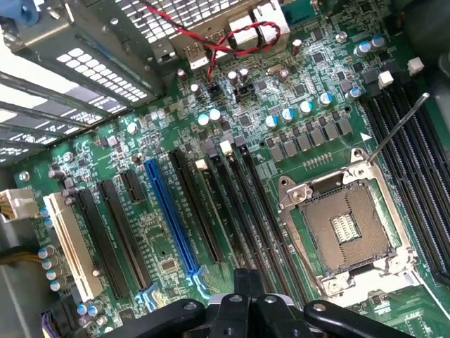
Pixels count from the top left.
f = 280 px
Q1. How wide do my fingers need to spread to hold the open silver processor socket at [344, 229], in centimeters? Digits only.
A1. 7.8

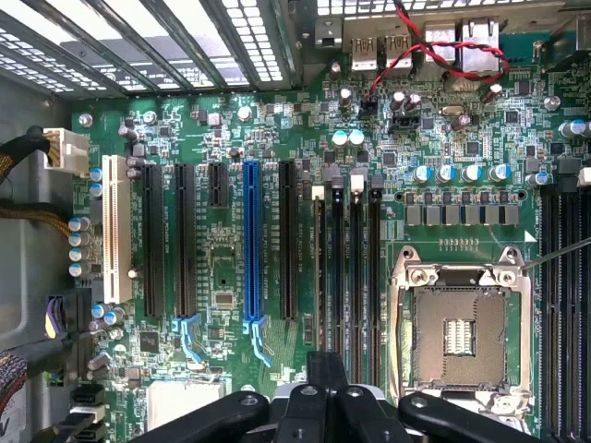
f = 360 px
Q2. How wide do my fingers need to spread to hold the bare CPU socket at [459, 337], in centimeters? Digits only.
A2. 4.9

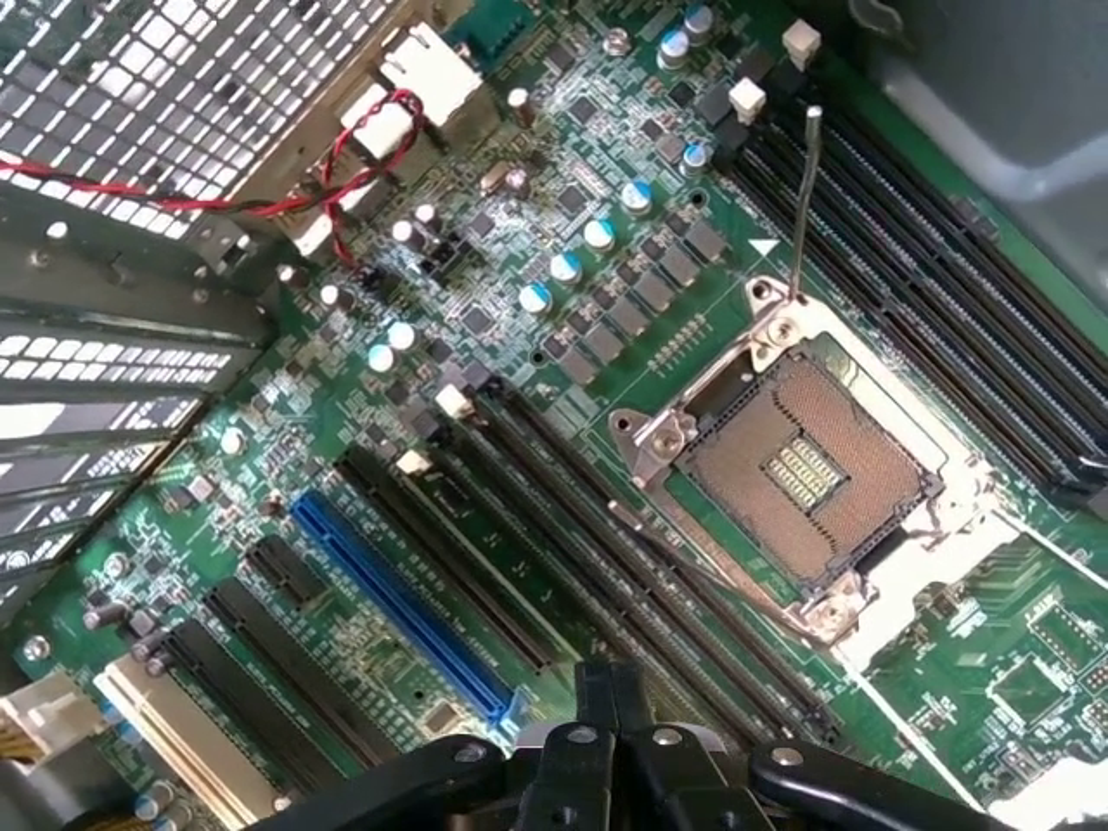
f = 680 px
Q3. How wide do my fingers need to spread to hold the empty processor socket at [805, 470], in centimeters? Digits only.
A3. 5.9

